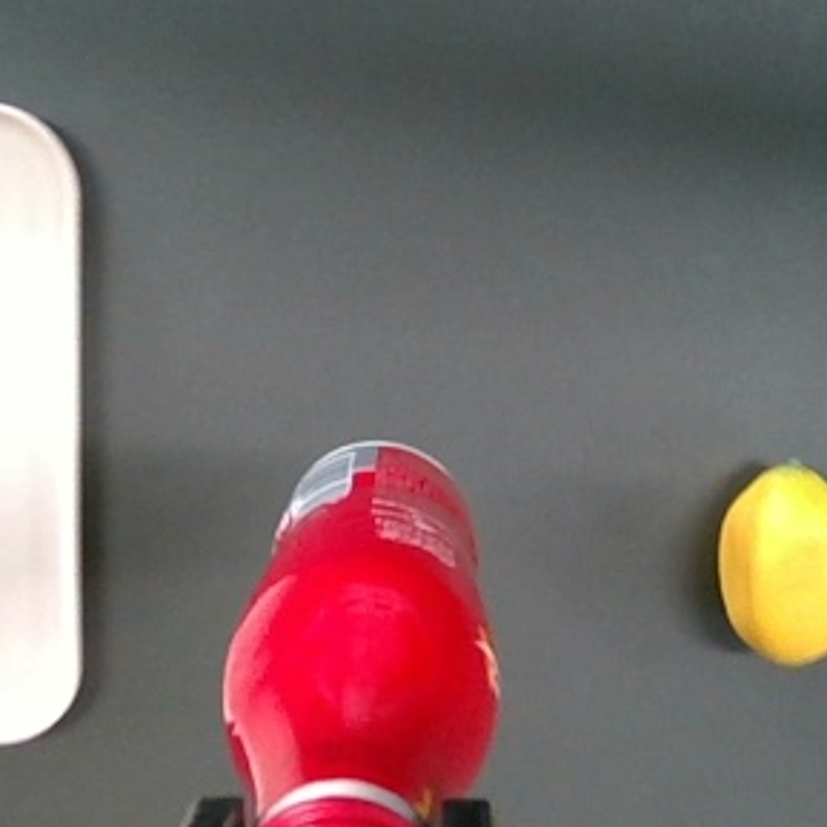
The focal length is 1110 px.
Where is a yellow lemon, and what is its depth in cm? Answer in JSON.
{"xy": [785, 562], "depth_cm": 45.4}
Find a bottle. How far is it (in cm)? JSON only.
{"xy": [359, 656], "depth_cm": 16.5}
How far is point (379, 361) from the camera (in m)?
0.469
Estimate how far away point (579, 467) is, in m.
0.482
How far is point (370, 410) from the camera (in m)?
0.472
